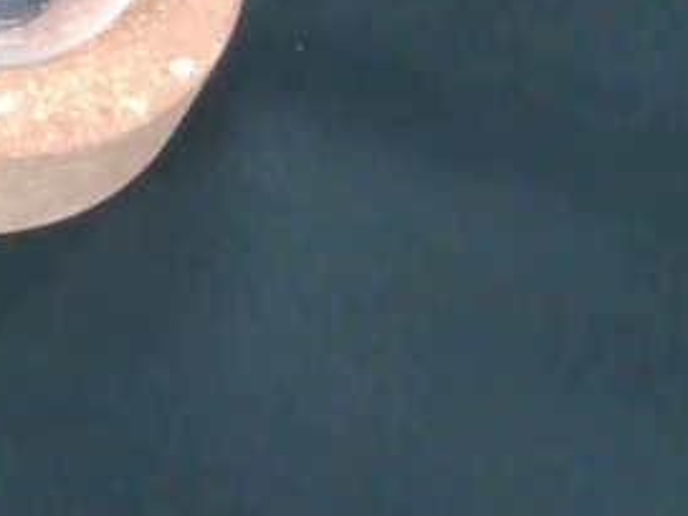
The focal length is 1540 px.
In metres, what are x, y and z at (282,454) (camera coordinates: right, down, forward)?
(-0.009, 0.030, 0.233)

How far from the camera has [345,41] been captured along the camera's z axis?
10.49 inches

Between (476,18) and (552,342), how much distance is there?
62 mm

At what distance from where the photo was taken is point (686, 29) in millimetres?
298

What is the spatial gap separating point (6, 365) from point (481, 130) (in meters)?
0.095

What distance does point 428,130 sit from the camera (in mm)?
266

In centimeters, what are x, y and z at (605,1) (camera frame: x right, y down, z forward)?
(4.9, -4.8, 29.3)

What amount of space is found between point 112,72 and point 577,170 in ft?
0.318

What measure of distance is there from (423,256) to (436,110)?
0.028 m

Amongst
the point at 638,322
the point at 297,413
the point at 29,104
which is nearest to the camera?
the point at 29,104

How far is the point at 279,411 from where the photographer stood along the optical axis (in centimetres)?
23.6

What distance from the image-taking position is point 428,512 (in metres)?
0.239

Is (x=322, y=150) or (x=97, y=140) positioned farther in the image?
(x=322, y=150)

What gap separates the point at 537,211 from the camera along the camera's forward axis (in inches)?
10.57

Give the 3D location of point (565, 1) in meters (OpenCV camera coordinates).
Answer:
(0.041, -0.048, 0.289)

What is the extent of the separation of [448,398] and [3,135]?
86 millimetres

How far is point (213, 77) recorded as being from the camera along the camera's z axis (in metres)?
0.254

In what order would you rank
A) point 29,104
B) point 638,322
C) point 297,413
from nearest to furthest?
point 29,104, point 297,413, point 638,322

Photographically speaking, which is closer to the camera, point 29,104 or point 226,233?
point 29,104

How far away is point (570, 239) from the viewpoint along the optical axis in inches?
10.58

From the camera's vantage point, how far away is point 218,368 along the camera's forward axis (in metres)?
0.235

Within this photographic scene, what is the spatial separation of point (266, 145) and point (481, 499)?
0.219 ft

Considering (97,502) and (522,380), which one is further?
(522,380)
